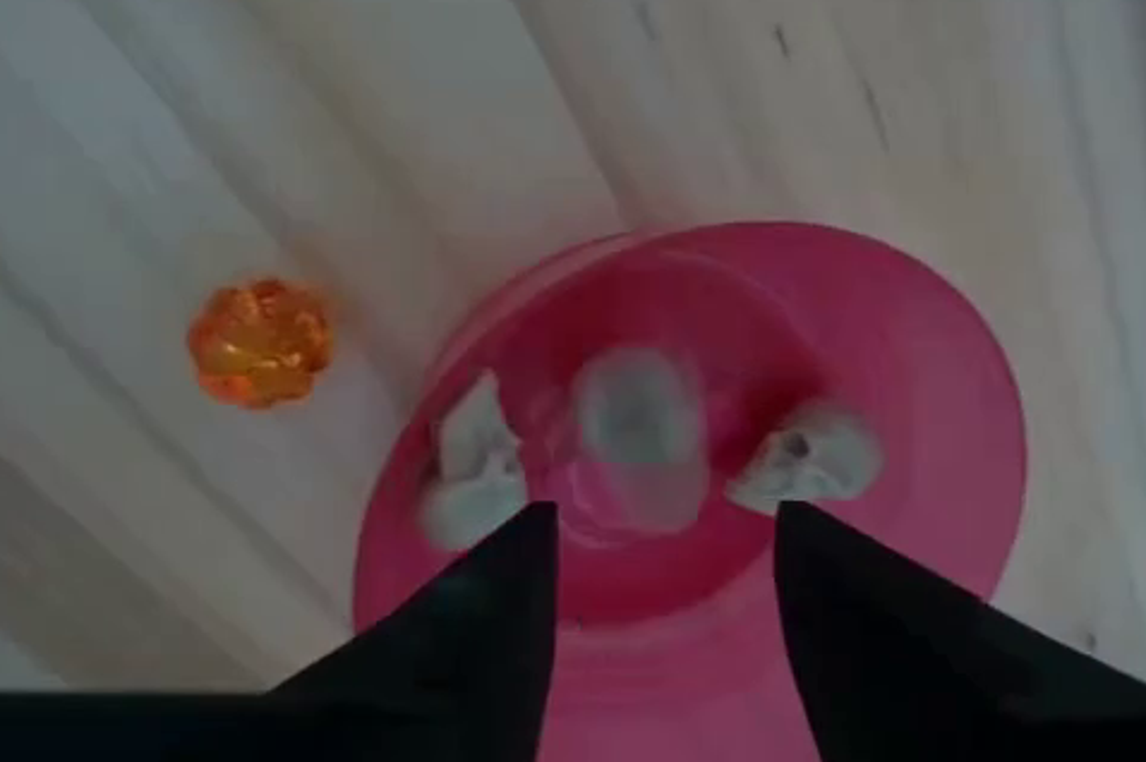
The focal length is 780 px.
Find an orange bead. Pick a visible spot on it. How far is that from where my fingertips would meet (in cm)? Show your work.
Where the fingertips would meet: at (668, 533), depth ≈ 10.9 cm
Orange bead: at (260, 331), depth ≈ 13.0 cm
Ahead = object depth − fingertip depth = 13.0 − 10.9 = 2.1 cm
Right of the fingertips ≈ -6.6 cm
Down from the fingertips ≈ -3.0 cm
Distance = √(ahead² + right² + down²) = √(2.1² + (-6.6)² + (-3.0)²) = 7.5 cm
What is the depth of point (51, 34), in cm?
11.4
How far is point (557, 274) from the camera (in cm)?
14.5
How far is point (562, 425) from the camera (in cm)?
15.6
